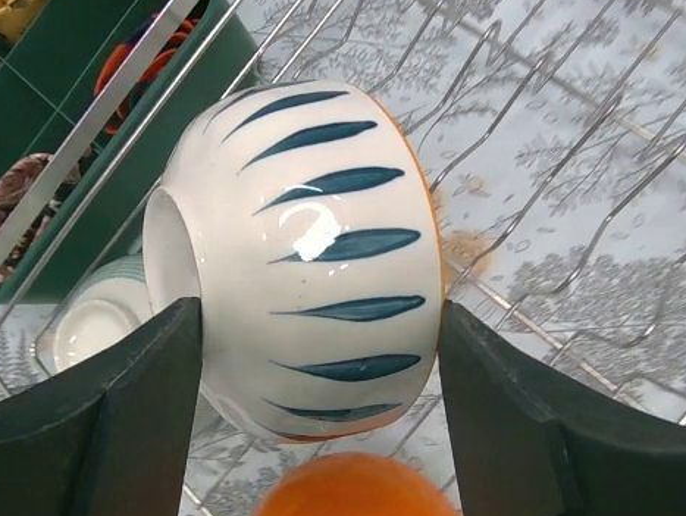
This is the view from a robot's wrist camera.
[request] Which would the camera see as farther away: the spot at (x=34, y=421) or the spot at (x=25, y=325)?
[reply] spot at (x=25, y=325)
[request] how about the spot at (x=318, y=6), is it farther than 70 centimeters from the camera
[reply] No
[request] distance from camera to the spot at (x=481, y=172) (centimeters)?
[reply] 32.9
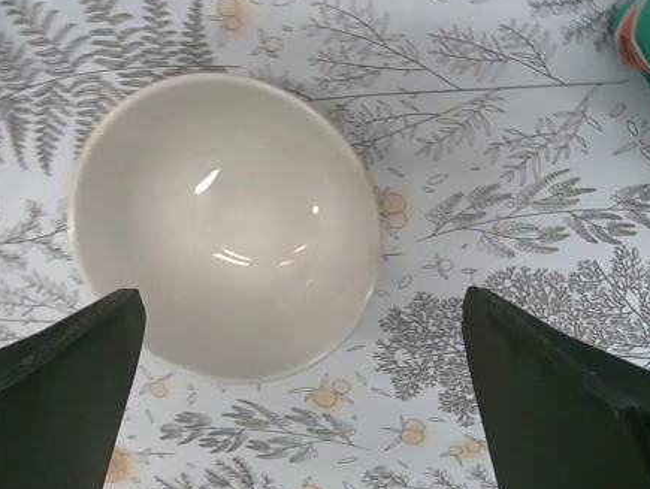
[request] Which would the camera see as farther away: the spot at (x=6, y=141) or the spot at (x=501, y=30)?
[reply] spot at (x=6, y=141)
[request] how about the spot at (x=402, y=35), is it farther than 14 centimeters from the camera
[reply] Yes
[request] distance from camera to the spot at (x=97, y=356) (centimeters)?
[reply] 11.7
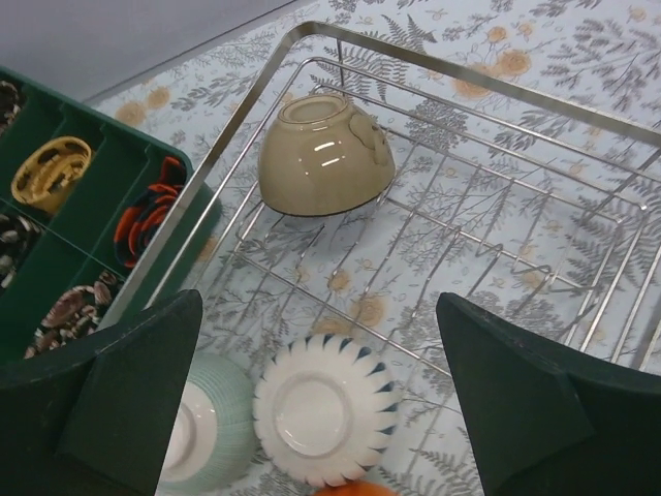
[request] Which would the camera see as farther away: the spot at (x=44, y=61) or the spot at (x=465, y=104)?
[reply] spot at (x=44, y=61)
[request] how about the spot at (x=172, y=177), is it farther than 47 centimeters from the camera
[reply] No
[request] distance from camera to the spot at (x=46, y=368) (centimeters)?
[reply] 7.7
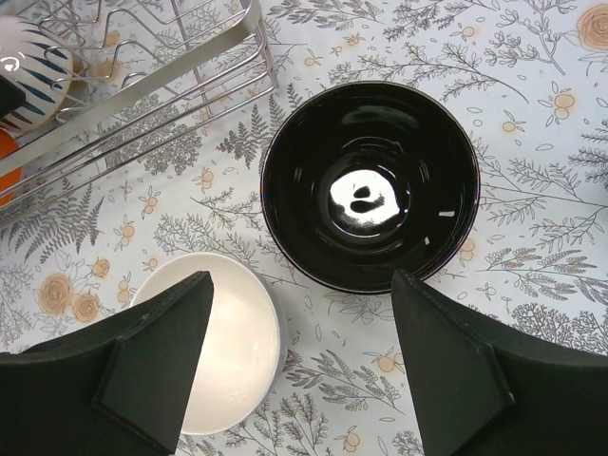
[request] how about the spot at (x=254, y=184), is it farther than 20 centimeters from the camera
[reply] Yes
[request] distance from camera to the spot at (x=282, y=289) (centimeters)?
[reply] 30.5
